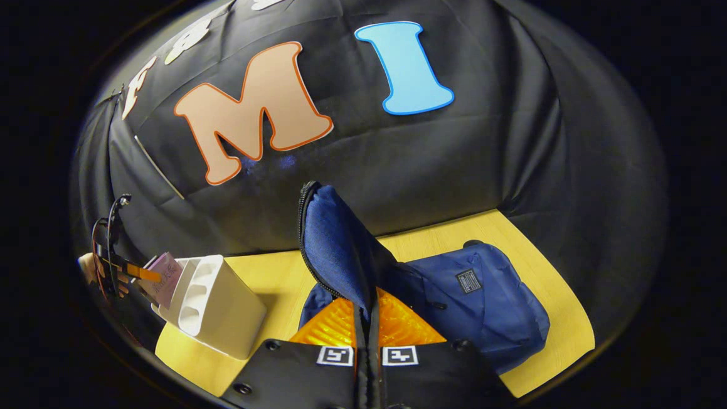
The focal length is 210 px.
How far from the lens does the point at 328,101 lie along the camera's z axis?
1.154 feet

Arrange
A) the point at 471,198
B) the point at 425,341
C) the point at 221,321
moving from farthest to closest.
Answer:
1. the point at 471,198
2. the point at 221,321
3. the point at 425,341

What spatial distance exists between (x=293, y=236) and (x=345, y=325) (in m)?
0.50

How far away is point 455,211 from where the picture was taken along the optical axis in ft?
1.66

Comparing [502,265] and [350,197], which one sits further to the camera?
[350,197]

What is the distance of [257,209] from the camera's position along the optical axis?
492 mm

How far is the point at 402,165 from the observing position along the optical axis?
0.43 m

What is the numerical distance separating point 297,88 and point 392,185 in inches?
12.83

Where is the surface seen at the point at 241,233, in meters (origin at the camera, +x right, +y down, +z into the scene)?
(-0.384, 0.102, 0.542)

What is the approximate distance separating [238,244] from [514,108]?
0.92 m

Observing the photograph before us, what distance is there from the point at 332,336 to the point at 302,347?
0.79 inches

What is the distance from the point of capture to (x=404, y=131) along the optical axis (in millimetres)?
389

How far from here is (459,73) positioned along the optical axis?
0.31m

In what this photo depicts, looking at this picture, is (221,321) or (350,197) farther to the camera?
(350,197)

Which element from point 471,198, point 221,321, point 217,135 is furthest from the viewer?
point 471,198

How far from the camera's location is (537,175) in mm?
407

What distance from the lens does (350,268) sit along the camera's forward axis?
11.2 cm

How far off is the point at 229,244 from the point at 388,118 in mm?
651

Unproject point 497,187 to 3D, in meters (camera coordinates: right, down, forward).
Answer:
(0.371, -0.054, 0.466)

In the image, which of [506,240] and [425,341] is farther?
[506,240]

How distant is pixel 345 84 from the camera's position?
33.4 centimetres

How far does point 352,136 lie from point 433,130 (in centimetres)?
17.2

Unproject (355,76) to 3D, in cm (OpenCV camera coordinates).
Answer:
(-1.7, -28.8, 32.5)
